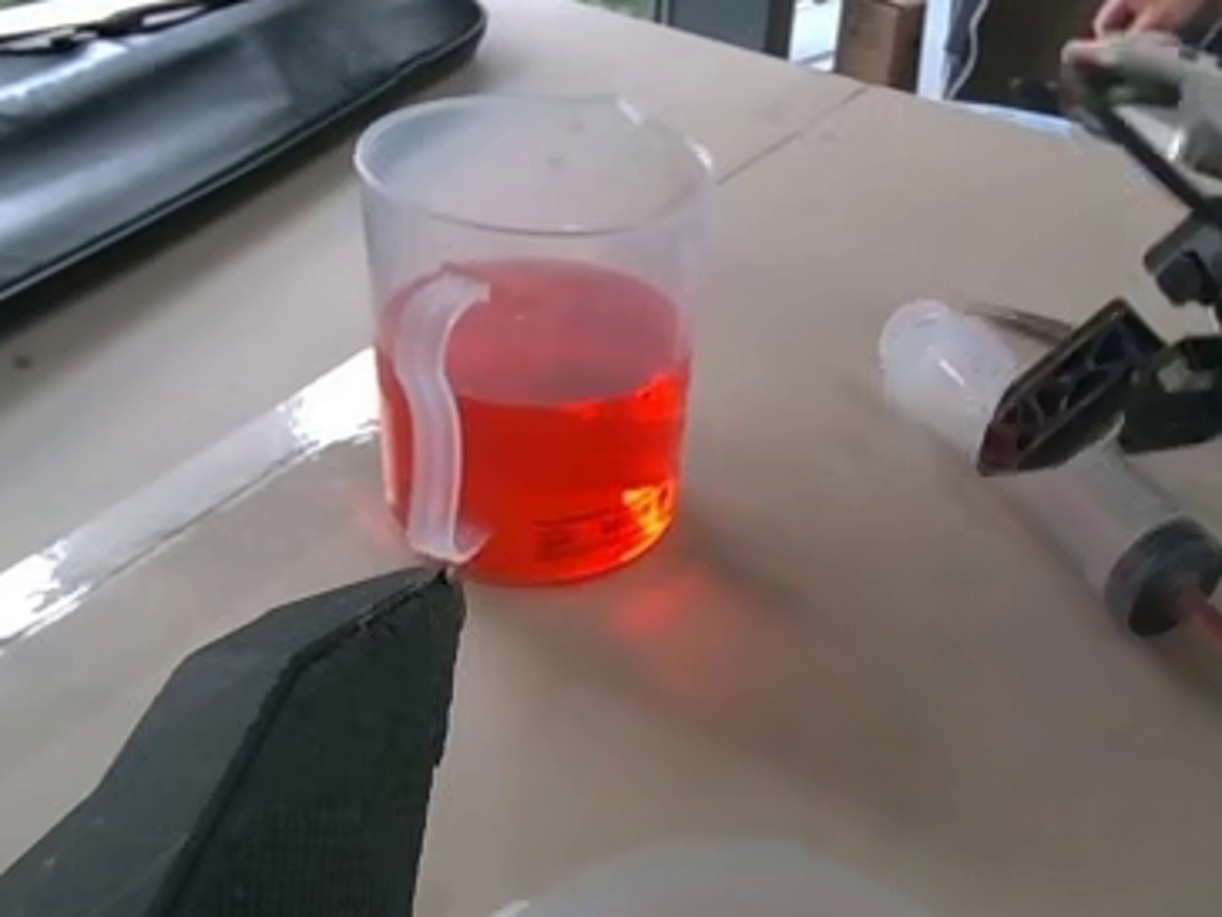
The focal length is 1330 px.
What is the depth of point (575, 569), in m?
0.336
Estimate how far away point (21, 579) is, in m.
0.300
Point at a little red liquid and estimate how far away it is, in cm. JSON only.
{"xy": [582, 461], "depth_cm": 31.8}
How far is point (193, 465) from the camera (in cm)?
34.5
